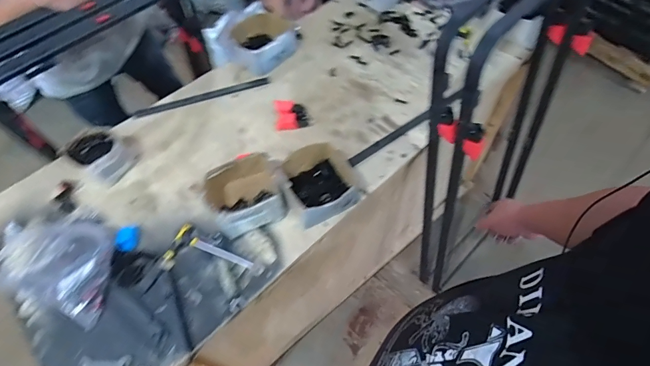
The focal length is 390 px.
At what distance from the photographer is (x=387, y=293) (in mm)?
1499

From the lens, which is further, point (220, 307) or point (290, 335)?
point (290, 335)

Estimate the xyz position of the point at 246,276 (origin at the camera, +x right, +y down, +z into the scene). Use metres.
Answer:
(-0.163, 0.193, 0.796)

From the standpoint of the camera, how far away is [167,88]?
1602mm

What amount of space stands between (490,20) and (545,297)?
1.07 meters

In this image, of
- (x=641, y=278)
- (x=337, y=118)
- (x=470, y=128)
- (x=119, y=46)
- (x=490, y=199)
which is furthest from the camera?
(x=490, y=199)

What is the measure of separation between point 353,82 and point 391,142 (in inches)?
10.06

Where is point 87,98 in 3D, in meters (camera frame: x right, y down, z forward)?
(-0.799, -0.283, 1.296)

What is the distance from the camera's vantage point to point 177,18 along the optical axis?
1.09 meters

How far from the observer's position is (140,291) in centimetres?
77.8

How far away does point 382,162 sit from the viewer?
92.5cm

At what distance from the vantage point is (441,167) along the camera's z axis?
4.441 feet

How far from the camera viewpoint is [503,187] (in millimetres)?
1843

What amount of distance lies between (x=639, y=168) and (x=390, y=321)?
1398 mm

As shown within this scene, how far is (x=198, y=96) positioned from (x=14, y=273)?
1.932ft

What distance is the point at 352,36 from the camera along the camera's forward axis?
124.7 cm

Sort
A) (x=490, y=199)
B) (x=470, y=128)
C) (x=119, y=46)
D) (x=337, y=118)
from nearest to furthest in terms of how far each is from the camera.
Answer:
(x=470, y=128) < (x=337, y=118) < (x=119, y=46) < (x=490, y=199)

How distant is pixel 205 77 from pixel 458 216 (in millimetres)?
1036

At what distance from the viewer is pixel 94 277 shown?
77.2 centimetres

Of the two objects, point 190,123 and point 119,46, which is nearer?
point 190,123

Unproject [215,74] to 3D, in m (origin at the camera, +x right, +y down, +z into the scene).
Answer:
(-0.323, -0.317, 1.131)

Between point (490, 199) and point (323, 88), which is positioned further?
point (490, 199)

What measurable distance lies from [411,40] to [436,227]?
672mm
